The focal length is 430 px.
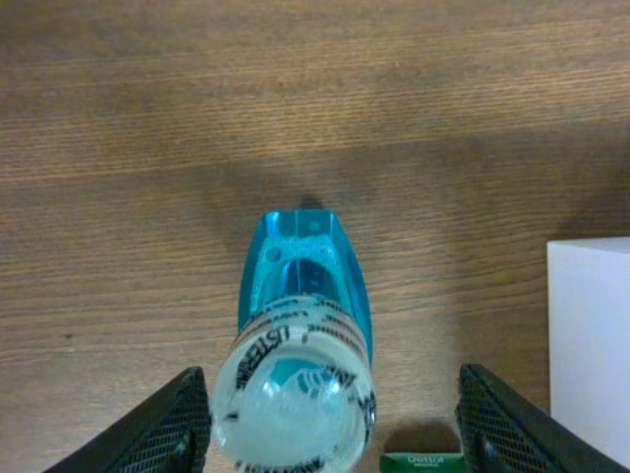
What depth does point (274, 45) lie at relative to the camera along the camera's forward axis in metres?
0.249

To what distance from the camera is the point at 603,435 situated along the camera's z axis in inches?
7.86

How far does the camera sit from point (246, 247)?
10.04 inches

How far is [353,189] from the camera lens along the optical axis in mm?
249

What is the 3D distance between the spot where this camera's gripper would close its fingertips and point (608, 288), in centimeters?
16.3

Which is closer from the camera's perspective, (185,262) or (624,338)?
(624,338)

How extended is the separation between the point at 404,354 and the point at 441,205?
0.301 feet

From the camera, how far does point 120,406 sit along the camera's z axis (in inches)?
10.22

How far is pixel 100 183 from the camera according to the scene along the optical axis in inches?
10.06

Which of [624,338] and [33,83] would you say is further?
[33,83]

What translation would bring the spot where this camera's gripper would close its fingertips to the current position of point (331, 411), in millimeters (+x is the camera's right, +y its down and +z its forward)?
(-1, -2, -18)

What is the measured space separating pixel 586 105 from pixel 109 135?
28.3cm

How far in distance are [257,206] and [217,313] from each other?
0.067 m

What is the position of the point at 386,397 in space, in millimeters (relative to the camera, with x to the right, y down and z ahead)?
(44, 98, 256)

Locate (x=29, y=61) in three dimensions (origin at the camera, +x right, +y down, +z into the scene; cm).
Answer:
(-16.6, -10.2, 25.6)

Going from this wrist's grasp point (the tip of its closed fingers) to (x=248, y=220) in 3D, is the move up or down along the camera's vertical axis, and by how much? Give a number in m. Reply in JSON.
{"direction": "up", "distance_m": 0.044}

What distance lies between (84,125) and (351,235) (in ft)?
0.555

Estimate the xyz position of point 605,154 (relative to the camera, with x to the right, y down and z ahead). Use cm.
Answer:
(17.5, -4.9, 24.4)

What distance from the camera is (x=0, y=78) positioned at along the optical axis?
0.256 meters

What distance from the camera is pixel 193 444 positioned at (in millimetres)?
87

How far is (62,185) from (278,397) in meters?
0.234

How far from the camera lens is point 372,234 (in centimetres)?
25.0

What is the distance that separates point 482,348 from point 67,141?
27.5cm

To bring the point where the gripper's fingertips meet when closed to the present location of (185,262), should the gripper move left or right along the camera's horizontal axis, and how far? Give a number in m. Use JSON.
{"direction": "left", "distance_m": 0.080}

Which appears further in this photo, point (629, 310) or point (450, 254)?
point (450, 254)
